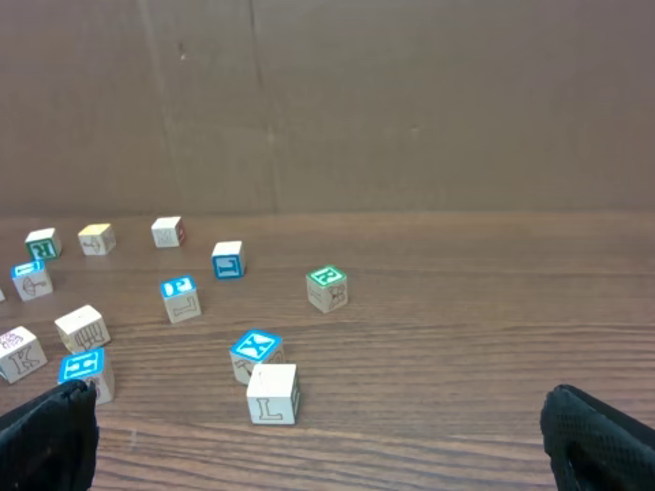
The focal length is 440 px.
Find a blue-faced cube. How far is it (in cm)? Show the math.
Pixel: (258, 348)
Endpoints: (232, 367), (279, 338)
Span in the image = sqrt((279 - 232)**2 + (367 - 338)**2) = 55 px
True span ~ 4.1 cm
Distance from the camera = focal length * true span / span in the image = 440 * 4.1 / 55 = 32.8 cm
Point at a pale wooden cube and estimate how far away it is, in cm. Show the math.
Pixel: (15, 353)
Endpoints: (5, 334), (27, 373)
Span in the image = sqrt((27 - 5)**2 + (373 - 334)**2) = 45 px
True span ~ 3.8 cm
Distance from the camera = focal length * true span / span in the image = 440 * 3.8 / 45 = 37.2 cm
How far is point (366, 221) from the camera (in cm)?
59.7
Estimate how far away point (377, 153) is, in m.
0.59
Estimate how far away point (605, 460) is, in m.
0.08
